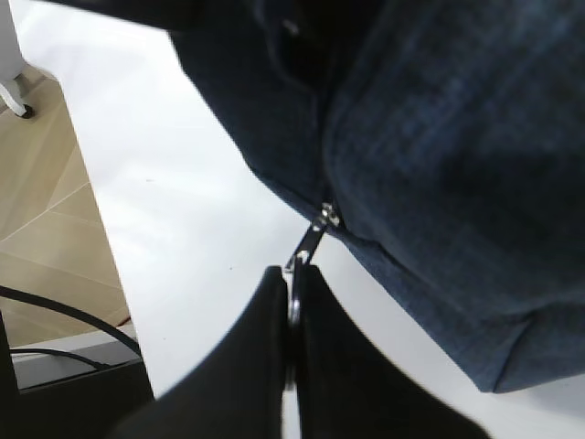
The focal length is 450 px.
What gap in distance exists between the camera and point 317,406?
2.47 inches

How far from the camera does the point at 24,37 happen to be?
37.4cm

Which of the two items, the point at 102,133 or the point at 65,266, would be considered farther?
the point at 65,266

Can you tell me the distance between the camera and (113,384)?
51.0 cm

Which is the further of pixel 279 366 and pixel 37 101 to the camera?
pixel 37 101

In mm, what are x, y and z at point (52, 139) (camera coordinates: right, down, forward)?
(-750, -197, 1403)

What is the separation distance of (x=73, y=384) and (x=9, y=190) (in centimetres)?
114.7

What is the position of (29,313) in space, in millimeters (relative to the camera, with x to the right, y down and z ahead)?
(-700, 291, 1196)

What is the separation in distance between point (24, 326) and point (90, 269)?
235mm

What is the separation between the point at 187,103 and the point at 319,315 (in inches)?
8.73

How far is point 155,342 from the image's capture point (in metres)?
0.231

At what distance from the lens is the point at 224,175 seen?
0.833 feet

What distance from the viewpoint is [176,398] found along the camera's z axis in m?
0.066

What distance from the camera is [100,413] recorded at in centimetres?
48.0

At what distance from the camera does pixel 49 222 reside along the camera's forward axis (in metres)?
1.286

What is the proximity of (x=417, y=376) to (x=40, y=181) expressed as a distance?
143.2 cm

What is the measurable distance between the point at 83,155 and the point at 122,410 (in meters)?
0.333

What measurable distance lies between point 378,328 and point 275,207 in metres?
0.080

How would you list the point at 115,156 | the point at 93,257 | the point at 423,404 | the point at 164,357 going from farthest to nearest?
the point at 93,257
the point at 115,156
the point at 164,357
the point at 423,404

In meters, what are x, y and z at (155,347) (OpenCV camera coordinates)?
(-0.071, 0.074, 0.230)

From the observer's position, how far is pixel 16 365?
1.831ft

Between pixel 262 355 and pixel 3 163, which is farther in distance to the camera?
pixel 3 163

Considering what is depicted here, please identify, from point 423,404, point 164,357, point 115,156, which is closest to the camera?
point 423,404
